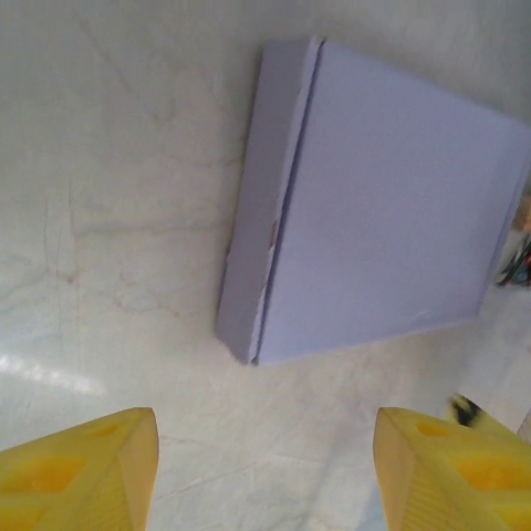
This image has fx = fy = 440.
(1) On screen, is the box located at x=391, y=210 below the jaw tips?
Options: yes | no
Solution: no
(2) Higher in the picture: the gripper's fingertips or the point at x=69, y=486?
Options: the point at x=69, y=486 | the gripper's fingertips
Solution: the gripper's fingertips
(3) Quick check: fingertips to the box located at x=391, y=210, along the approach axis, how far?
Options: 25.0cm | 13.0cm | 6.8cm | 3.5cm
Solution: 13.0cm
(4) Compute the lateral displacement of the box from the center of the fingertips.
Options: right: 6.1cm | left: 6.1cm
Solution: right: 6.1cm
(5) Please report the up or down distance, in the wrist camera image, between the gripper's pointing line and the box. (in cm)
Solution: up: 0.5cm
